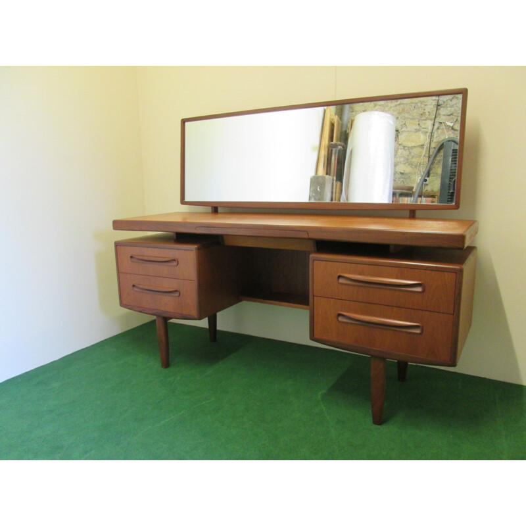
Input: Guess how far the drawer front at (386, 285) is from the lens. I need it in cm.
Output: 197
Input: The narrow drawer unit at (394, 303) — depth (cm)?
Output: 197
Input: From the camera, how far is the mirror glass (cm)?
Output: 246
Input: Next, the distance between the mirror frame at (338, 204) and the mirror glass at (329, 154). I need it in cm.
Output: 21
